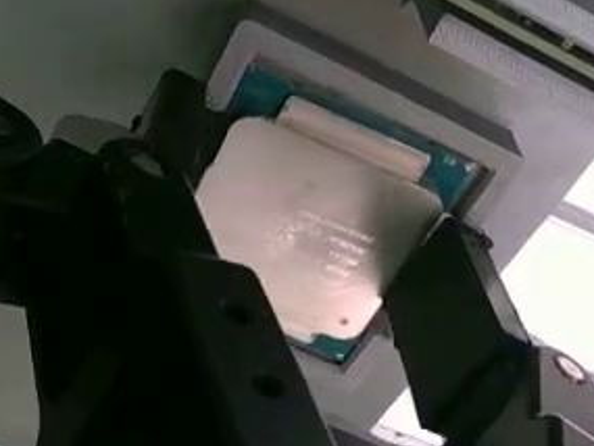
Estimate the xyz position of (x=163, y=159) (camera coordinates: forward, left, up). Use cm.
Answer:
(11.5, 1.9, 0.9)

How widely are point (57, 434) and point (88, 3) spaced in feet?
0.275

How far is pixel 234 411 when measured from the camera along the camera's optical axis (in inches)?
2.83

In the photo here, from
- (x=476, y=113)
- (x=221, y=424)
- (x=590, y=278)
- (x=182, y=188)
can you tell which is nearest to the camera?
(x=221, y=424)

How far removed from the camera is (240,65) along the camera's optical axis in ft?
0.462

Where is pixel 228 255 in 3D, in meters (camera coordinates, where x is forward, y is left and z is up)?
(0.157, 0.013, -0.006)

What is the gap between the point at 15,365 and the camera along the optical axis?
193mm

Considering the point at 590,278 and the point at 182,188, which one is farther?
the point at 590,278

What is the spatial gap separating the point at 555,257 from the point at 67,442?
124mm

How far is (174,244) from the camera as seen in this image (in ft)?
0.313

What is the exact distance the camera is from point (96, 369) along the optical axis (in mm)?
93

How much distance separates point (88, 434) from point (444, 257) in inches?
3.09

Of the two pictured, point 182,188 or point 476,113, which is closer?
point 182,188

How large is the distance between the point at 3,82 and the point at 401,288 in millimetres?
85

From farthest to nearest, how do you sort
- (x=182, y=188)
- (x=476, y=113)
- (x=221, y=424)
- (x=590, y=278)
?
(x=590, y=278) > (x=476, y=113) > (x=182, y=188) > (x=221, y=424)

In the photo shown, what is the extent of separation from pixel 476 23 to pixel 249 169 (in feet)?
0.154

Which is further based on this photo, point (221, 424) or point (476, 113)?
point (476, 113)

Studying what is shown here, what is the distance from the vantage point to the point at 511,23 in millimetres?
120

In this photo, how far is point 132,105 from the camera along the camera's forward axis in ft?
0.519

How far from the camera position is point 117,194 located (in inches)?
3.97

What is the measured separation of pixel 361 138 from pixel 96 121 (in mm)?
47

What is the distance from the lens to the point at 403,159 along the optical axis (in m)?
0.149

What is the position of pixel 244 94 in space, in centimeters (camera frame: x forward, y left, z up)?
(14.3, 0.9, 2.2)
